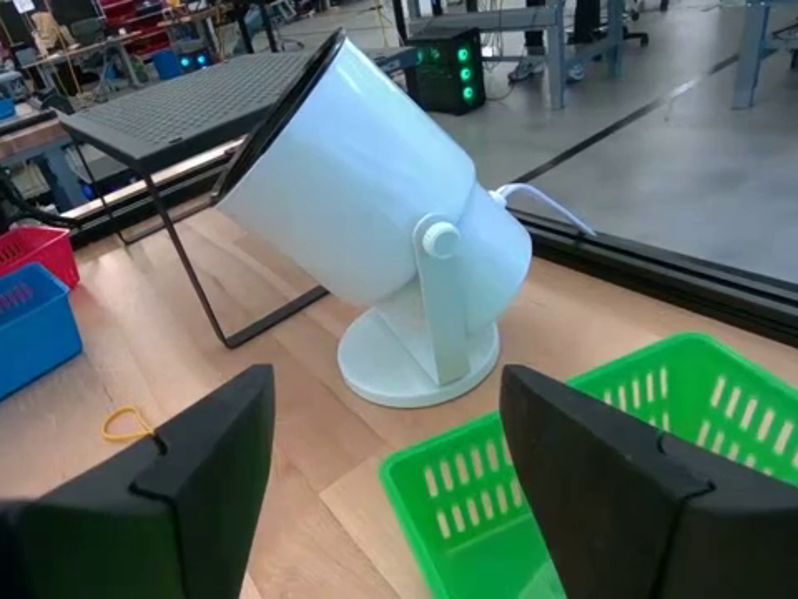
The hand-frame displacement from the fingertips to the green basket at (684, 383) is 138 mm to the right, 62 mm down and 112 mm forward.
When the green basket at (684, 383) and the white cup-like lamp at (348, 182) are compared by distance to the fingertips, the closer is the white cup-like lamp.
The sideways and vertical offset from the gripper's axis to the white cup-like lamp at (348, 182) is 9 mm to the left and 20 mm up.
